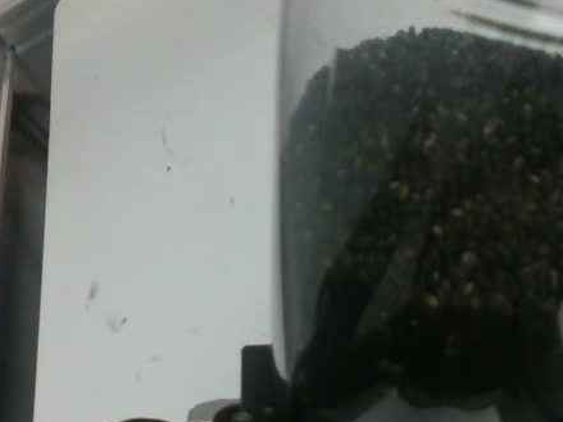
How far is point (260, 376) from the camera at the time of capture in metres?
0.15

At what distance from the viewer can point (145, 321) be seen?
0.43 m

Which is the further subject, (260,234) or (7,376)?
(7,376)

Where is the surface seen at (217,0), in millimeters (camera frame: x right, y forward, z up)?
(-49, 599, 160)

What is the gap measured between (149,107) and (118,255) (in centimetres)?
13.2

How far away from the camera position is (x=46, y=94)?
938 mm

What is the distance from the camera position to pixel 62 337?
456 mm

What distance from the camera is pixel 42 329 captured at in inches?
18.49

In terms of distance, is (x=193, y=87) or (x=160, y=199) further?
(x=193, y=87)

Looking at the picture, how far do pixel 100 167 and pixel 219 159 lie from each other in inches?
4.16

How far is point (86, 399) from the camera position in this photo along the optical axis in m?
0.42

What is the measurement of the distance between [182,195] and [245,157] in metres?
0.05

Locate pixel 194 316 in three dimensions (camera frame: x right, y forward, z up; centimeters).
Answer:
(-4.7, 41.7, -5.7)

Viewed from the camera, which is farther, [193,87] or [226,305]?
[193,87]

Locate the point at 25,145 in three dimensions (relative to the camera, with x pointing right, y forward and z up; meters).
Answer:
(-0.308, 0.931, 0.079)

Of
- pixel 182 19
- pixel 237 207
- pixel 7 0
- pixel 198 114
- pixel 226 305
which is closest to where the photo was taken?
pixel 226 305

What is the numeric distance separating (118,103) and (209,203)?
0.16 m

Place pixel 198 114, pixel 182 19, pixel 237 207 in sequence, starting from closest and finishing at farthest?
1. pixel 237 207
2. pixel 198 114
3. pixel 182 19

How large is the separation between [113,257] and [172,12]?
235mm

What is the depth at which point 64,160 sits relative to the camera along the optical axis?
57.0cm

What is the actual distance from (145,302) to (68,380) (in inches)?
2.41

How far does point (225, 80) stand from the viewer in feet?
1.75

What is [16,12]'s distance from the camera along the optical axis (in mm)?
875
